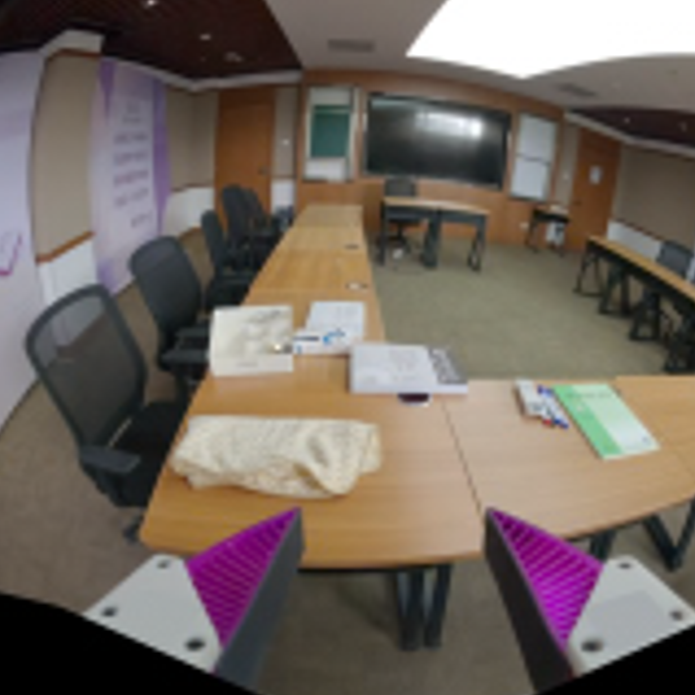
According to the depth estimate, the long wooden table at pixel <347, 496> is 0.6 metres from the camera.
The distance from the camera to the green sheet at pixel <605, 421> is 0.8 metres.
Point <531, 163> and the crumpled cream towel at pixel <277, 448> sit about 6.4 metres from each other.
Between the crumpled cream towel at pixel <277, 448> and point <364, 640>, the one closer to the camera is the crumpled cream towel at pixel <277, 448>.
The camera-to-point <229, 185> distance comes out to 2.6 metres.
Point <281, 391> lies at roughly 0.9 metres from the camera.
